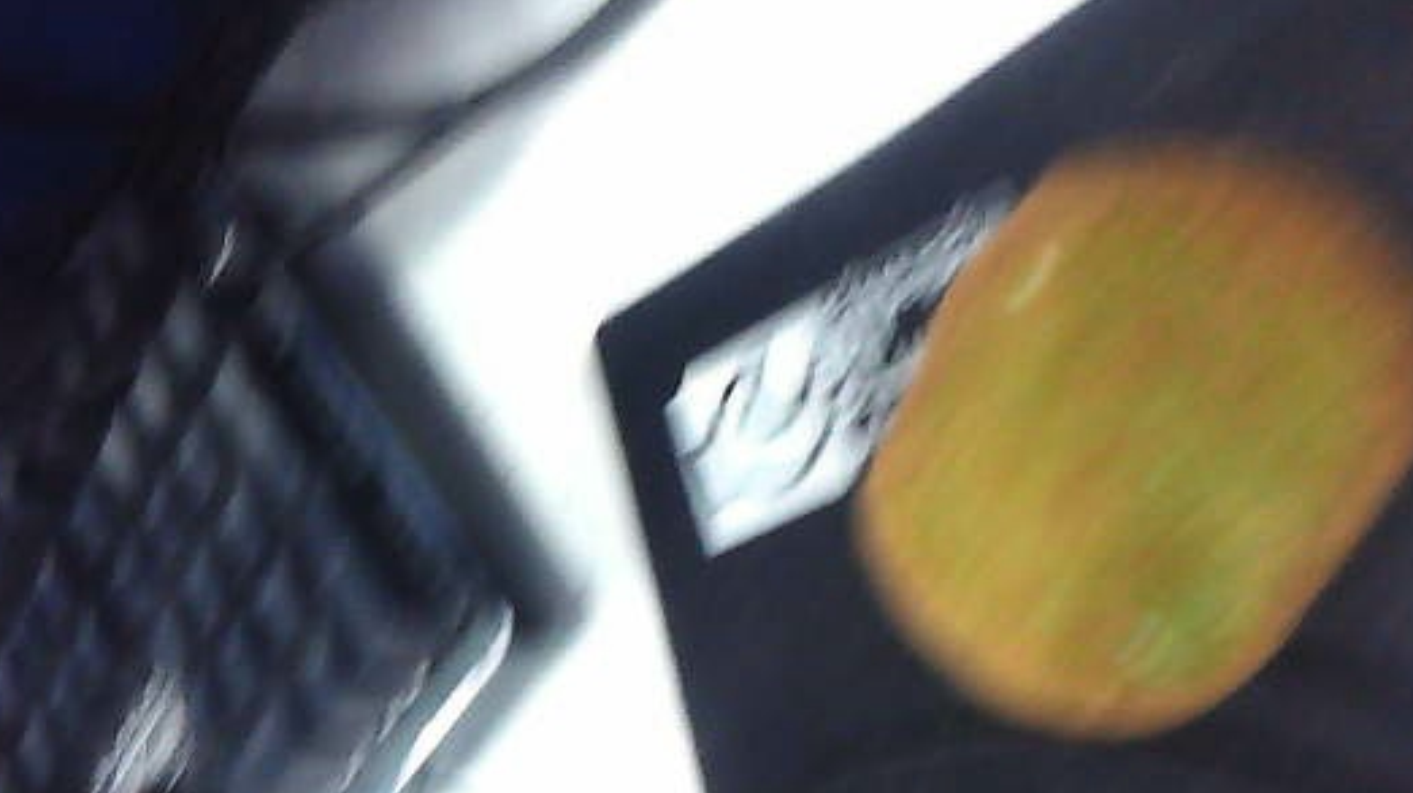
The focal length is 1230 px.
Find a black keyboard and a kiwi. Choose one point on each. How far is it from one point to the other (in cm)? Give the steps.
Black keyboard: at (158, 680), depth ≈ 26.5 cm
Kiwi: at (1149, 434), depth ≈ 12.9 cm
Offset across the image ≈ 17.0 cm
Depth offset = 26.5 − 12.9 = 13.6 cm
Total distance = √(offset across the image² + depth offset²) = √(17.0² + 13.6²) = 21.8 cm
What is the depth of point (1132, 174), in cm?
13.6
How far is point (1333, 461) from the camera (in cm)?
12.8
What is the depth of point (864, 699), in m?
0.205
